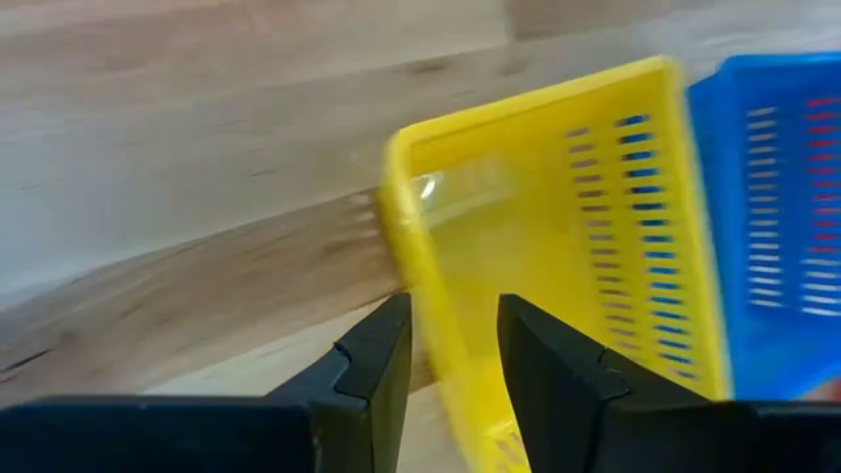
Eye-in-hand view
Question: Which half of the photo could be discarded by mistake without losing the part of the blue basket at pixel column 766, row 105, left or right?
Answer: left

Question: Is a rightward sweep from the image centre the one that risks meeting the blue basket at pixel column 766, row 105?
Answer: yes

